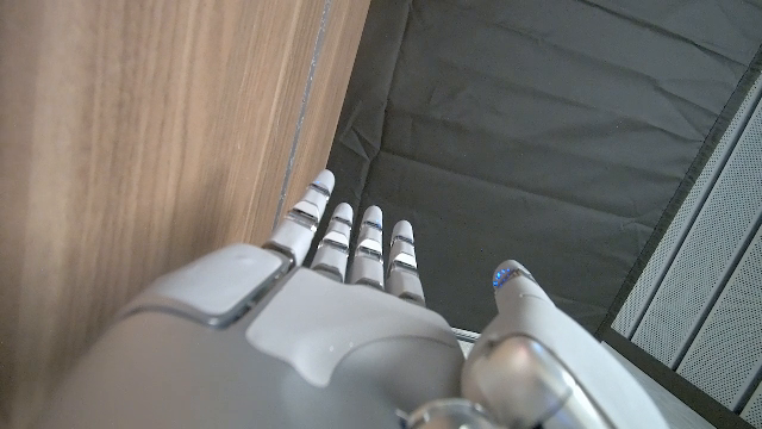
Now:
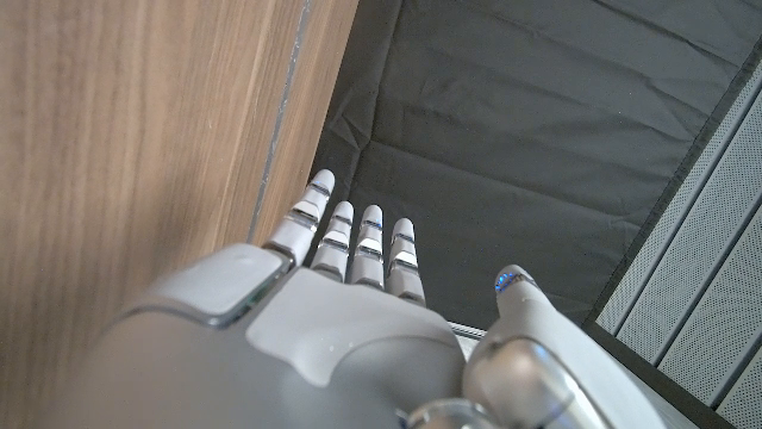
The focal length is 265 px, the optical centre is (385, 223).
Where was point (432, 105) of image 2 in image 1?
[440, 114]
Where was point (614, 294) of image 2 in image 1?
[627, 297]
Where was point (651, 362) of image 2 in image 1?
[669, 366]
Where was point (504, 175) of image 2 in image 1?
[513, 181]
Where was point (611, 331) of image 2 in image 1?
[625, 335]
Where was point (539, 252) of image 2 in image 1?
[551, 256]
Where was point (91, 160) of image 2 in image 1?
[141, 187]
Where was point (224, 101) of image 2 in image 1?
[251, 123]
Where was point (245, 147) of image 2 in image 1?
[267, 164]
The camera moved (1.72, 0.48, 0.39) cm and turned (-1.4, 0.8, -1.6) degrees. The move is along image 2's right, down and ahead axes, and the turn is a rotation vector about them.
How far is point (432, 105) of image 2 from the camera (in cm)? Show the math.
In image 1: (440, 114)
Lens distortion: small, but non-square pixels can throw off triangulation
Depth by eye ≈ 58.9 cm
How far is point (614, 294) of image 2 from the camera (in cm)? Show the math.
In image 1: (627, 297)
Lens distortion: small
With the camera's turn undone = (627, 297) rotated by (1.4, -0.8, 1.6) degrees = (617, 296)
Shift in x = 617 − 614 = 3 px, too small to triangulate
Depth by eye ≈ 134.9 cm
